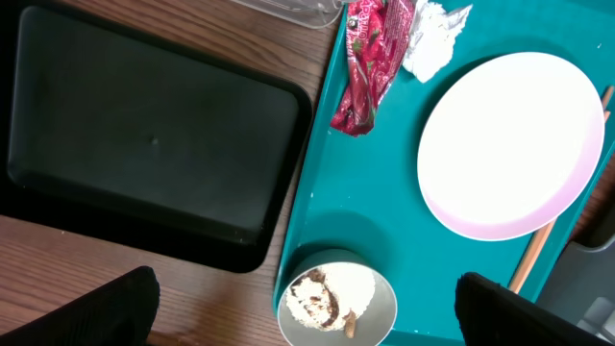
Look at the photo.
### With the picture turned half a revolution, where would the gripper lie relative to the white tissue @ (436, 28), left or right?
right

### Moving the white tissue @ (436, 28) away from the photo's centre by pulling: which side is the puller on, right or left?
right

